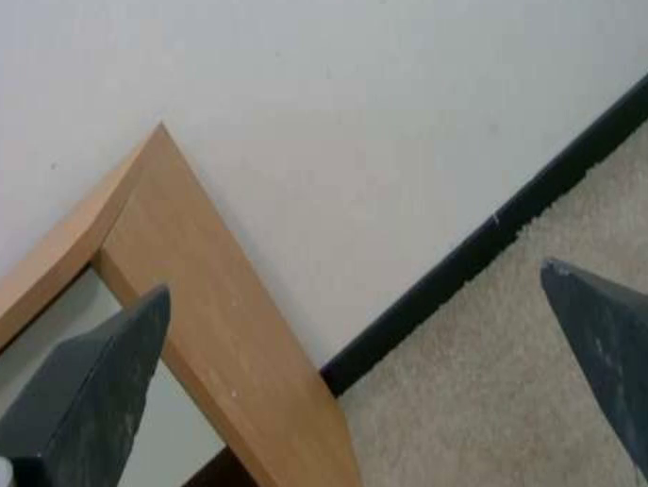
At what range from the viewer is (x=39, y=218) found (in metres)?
0.652

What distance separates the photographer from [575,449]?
523 millimetres

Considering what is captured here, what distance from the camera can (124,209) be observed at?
1.258 ft

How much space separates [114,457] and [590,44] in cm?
88.5

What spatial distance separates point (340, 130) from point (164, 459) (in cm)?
45.4

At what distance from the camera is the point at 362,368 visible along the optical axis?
0.803 m

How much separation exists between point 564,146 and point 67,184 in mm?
813

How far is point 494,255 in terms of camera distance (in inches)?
31.79

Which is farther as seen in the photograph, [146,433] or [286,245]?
[286,245]

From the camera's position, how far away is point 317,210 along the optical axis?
741mm

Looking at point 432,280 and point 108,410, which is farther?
point 432,280

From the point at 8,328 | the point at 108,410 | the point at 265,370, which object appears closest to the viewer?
the point at 108,410

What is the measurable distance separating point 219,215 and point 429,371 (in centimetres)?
37.1

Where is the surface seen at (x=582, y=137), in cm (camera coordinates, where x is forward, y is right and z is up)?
(80.6, 45.7, 14.1)

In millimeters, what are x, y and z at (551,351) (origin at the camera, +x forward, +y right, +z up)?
(621, 309, -110)

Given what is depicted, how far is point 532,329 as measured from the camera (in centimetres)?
66.1

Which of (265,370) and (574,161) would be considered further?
(574,161)

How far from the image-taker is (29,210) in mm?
647

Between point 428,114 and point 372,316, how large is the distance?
27.7 cm

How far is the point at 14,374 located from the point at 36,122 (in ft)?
1.274

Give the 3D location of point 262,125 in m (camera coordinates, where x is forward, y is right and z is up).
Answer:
(0.687, -0.092, 0.134)

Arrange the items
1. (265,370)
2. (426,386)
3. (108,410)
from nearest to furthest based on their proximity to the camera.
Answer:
(108,410) → (265,370) → (426,386)

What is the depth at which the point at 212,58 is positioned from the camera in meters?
0.648
